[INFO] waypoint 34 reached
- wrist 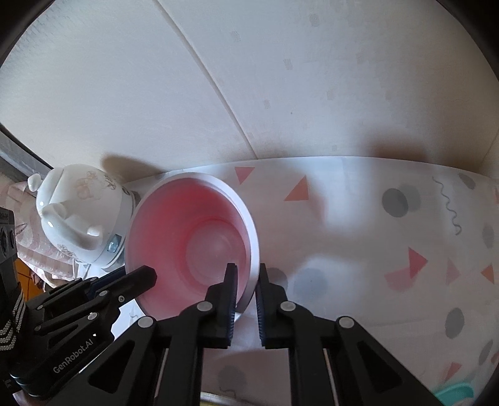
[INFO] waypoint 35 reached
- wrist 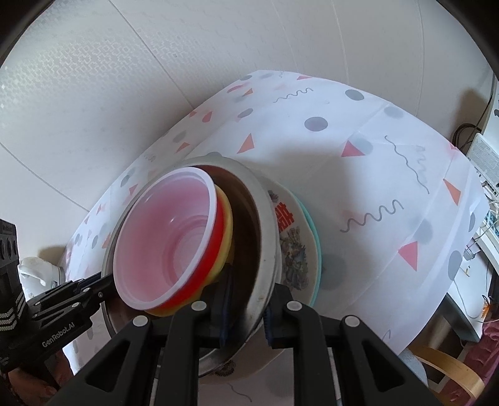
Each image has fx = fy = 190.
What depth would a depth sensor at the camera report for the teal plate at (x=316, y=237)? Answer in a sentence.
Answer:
From where the picture was taken, the teal plate at (x=316, y=237) is about 0.128 meters away.
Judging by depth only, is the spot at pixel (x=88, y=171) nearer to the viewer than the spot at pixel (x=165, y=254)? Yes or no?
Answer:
No
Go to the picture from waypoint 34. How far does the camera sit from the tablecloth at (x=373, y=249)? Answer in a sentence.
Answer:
Looking through the camera, the tablecloth at (x=373, y=249) is about 0.132 meters away.
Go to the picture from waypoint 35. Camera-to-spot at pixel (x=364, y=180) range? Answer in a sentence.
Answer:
Measured from the camera, the spot at pixel (x=364, y=180) is 0.154 meters away.
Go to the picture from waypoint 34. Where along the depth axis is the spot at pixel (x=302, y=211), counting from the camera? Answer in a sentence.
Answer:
The estimated depth of the spot at pixel (x=302, y=211) from the camera is 0.169 meters.
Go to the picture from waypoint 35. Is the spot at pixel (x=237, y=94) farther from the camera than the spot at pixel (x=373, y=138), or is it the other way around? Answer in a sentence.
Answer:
Of the spot at pixel (x=237, y=94) and the spot at pixel (x=373, y=138), the more remote from the camera is the spot at pixel (x=237, y=94).
